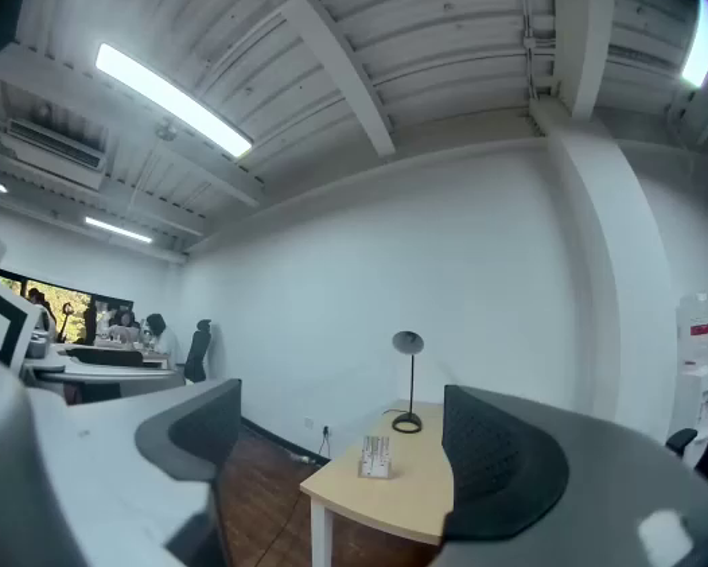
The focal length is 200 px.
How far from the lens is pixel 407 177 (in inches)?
63.04

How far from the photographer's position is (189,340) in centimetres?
285.5

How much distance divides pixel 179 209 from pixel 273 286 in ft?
8.330

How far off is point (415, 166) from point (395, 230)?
623 mm

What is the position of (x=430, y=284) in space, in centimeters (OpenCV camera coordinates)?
(51.7, 0.8, 135.4)

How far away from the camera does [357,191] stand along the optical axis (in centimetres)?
179.7

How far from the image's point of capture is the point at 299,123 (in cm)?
154.7

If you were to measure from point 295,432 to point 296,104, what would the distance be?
289.2cm

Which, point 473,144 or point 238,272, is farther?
point 238,272

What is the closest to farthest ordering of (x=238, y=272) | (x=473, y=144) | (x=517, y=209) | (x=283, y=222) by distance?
1. (x=517, y=209)
2. (x=473, y=144)
3. (x=283, y=222)
4. (x=238, y=272)

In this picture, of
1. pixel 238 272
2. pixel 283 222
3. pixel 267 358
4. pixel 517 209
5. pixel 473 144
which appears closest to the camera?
pixel 517 209

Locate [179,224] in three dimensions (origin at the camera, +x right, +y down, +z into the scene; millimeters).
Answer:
(-2923, -1031, 2693)

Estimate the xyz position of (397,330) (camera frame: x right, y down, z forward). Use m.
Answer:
(0.306, 0.326, 1.388)

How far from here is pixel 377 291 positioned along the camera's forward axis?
4.970 ft

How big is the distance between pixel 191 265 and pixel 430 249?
13.841 ft

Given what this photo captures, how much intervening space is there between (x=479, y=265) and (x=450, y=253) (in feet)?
0.692

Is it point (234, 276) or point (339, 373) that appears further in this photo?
point (234, 276)

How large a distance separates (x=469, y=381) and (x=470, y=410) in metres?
1.363

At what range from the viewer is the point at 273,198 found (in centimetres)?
223.1

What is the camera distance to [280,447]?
5.200ft

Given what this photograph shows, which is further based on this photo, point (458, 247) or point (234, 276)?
point (234, 276)

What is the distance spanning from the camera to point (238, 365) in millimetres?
2077

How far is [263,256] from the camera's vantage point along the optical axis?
2.233 m
